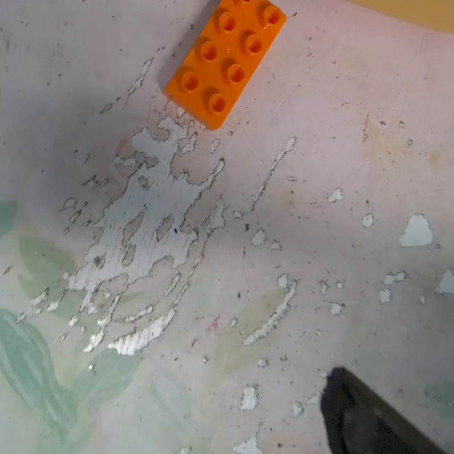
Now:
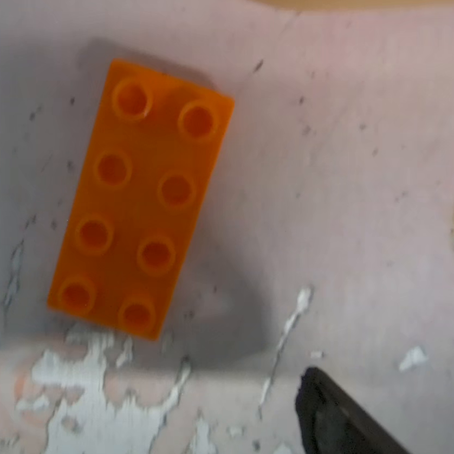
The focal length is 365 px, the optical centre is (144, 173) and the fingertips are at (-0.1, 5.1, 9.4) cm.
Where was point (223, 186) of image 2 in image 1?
[266, 66]
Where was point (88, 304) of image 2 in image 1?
[194, 89]
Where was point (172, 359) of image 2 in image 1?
[214, 157]
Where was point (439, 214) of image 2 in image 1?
[359, 119]
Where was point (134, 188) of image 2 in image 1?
[234, 36]
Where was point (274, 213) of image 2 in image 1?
[286, 90]
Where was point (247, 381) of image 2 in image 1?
[251, 184]
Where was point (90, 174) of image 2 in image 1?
[216, 20]
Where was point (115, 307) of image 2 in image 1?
[206, 97]
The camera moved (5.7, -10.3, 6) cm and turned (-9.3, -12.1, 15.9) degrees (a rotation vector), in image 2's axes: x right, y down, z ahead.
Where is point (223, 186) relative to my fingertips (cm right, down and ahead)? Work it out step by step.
In image 1: (266, 66)
Lens distortion: small
With the camera's turn undone = (266, 66) rotated by (9.3, 12.1, -15.9) degrees = (321, -63)
Disparity in y = -63 - 186 = -249 px
Pixels from centre = -63 - 173 = -236 px
Depth = (focal length * move down - pixels from centre * move ahead) / disparity = (365 * (-10.3) - (-236) * 6) / (-249) = (-3759.5 - (-1416)) / (-249) = -2343.5 / (-249) = 9.4 cm
Right of the camera = (x - centre x) * depth / focal length = (223 - 144) * 9.4 / 365 = 2.0 cm
Down from the camera = (y - centre y) * depth / focal length = (186 - 173) * 9.4 / 365 = 0.3 cm
From the fingertips = (right, down, depth) - fingertips = (2.0, 0.3, 9.4) - (-0.1, 5.1, 9.4) = (2.1, -4.8, 0.0) cm
Would the fingertips close on that exact spot? no
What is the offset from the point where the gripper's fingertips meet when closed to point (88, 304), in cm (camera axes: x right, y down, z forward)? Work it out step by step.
In image 1: (194, 89)
Lens distortion: small
With the camera's turn undone = (194, 89) rotated by (9.3, 12.1, -15.9) degrees = (243, -5)
Disparity in y = -5 - 304 = -309 px
Pixels from centre = -5 - 173 = -178 px
Depth = (focal length * move down - pixels from centre * move ahead) / disparity = (365 * (-10.3) - (-178) * 6) / (-309) = (-3759.5 - (-1068)) / (-309) = -2691.5 / (-309) = 8.7 cm
Right of the camera ≈ -1.3 cm
Down from the camera ≈ 2.9 cm
From the fingertips = (right, down, depth) - fingertips = (-1.3, 2.9, 8.7) - (-0.1, 5.1, 9.4) = (-1.2, -2.2, -0.7) cm
Would the fingertips close on that exact spot? no
